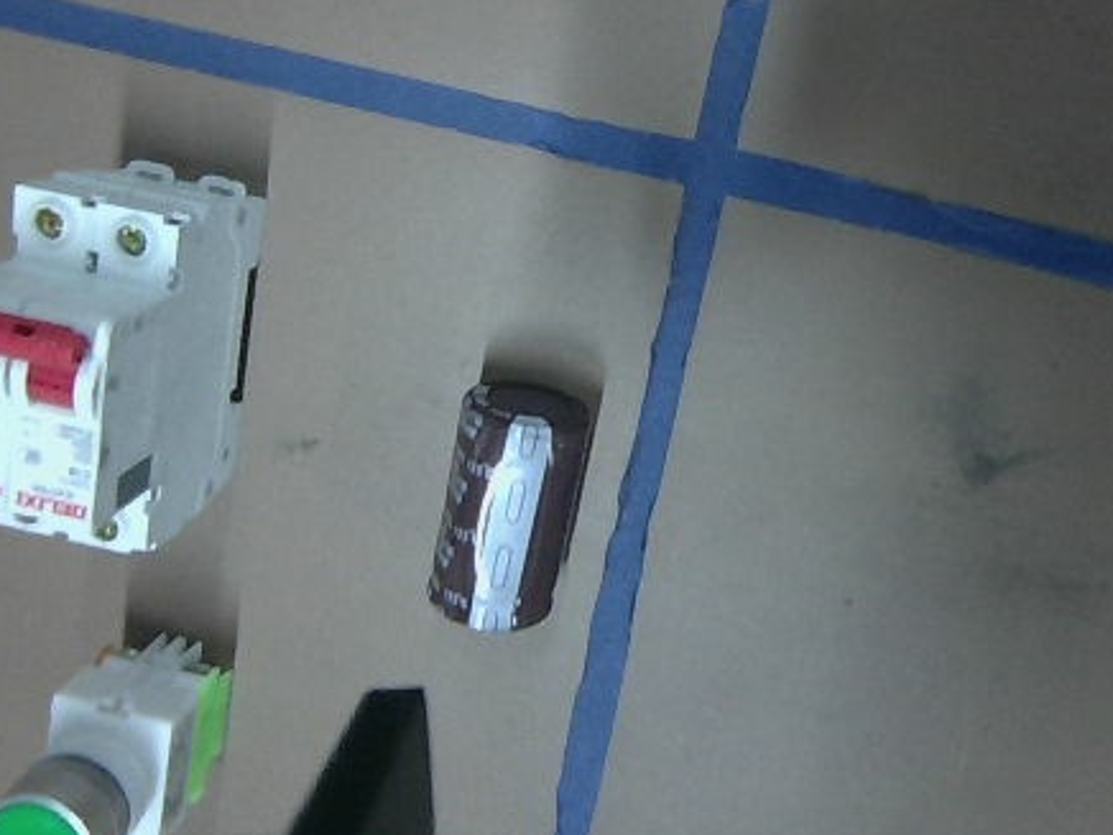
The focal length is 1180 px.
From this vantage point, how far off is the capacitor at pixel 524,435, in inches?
10 in
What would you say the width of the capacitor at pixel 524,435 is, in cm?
3 cm
